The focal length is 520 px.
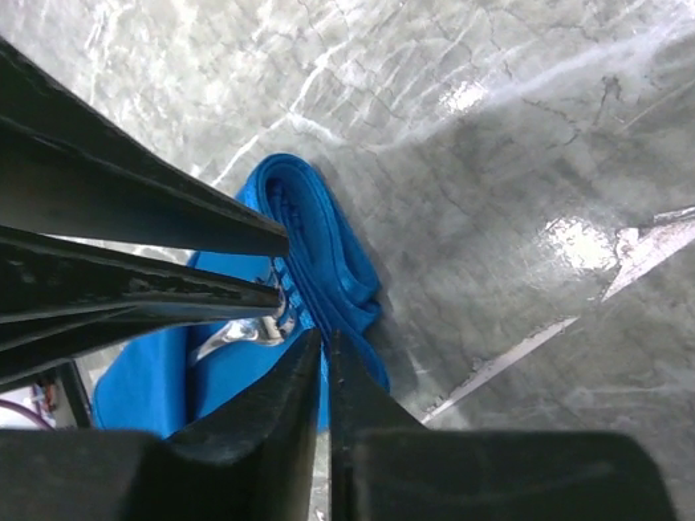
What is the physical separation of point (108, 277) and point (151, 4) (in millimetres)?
203

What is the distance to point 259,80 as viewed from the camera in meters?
0.196

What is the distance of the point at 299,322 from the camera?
177 mm

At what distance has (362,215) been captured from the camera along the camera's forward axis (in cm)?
16.6

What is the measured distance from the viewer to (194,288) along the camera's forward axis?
11.1 cm

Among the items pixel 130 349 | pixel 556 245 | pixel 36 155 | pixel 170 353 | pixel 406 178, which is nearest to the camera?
pixel 36 155

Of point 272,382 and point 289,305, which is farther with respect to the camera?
point 289,305

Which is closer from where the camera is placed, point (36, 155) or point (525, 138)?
point (36, 155)

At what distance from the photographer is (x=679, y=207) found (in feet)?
0.336

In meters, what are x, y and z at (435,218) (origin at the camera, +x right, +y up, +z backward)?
(0.024, 0.012, -0.146)

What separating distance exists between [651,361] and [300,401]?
75mm

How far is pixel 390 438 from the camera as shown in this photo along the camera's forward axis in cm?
3.3

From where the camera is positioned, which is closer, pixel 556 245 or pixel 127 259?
pixel 127 259

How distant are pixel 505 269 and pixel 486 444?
0.104 m

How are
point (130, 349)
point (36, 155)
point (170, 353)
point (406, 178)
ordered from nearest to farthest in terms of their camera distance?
1. point (36, 155)
2. point (406, 178)
3. point (170, 353)
4. point (130, 349)

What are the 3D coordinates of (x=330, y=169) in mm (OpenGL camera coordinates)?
(-6, 30, -174)

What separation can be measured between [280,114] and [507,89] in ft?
0.295

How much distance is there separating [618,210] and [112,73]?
0.283m

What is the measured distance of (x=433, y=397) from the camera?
0.155 m

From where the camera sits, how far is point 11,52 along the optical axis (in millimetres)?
88

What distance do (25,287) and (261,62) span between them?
13.4 cm

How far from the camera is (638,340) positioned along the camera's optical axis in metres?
0.111

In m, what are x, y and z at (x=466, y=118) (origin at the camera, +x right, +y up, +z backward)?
(0.030, 0.036, -0.135)
